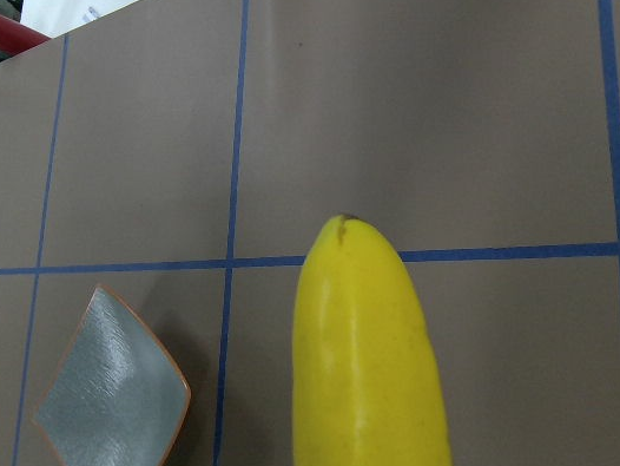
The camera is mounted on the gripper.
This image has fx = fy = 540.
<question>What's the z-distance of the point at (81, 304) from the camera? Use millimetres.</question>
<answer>Maybe 783 millimetres.</answer>
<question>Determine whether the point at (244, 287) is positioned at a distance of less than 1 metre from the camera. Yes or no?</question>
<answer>Yes</answer>
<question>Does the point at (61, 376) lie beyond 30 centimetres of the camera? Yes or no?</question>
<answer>Yes</answer>
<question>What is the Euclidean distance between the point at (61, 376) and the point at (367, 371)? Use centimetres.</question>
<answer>About 65.5 centimetres, straight-line.</answer>
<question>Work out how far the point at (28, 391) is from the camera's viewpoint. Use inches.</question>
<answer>Approximately 32.5 inches.</answer>
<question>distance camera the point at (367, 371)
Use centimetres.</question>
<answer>Depth: 13.9 centimetres.</answer>
